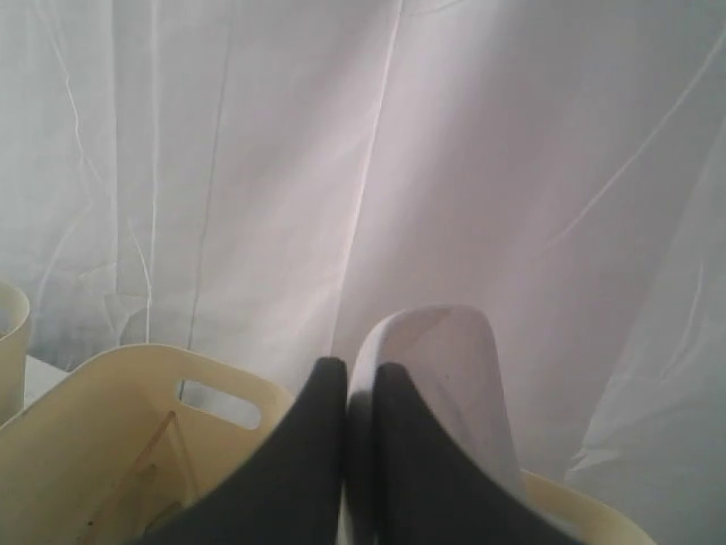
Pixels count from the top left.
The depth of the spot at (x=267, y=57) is 48.3 cm.
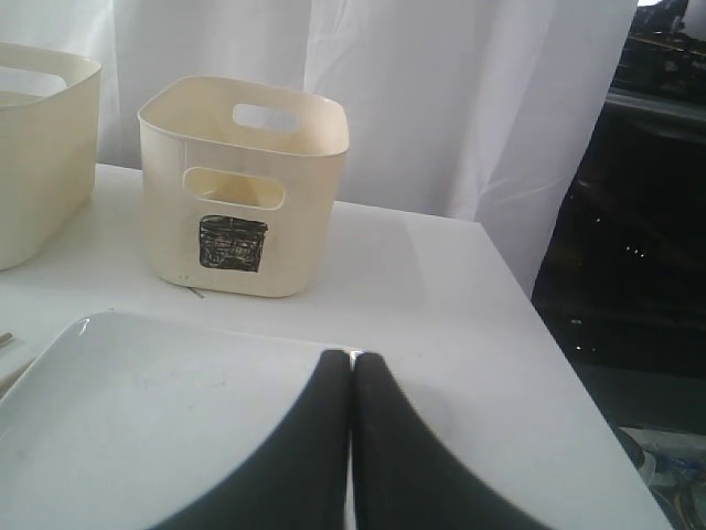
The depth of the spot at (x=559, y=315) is 159.0 cm.
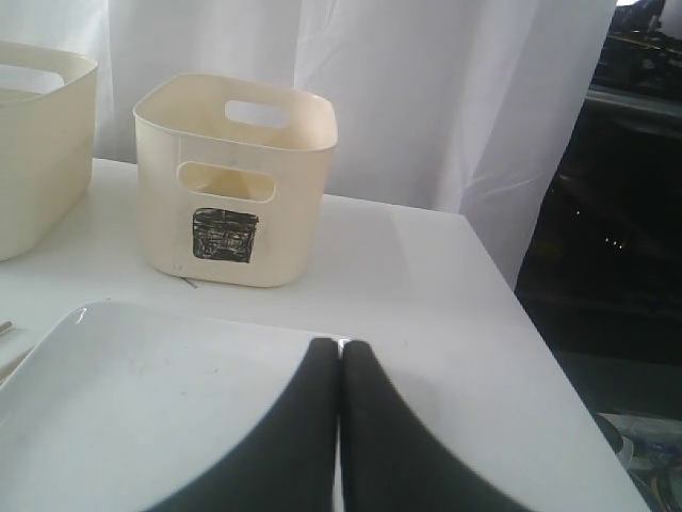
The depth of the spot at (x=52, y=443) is 33.2 cm.
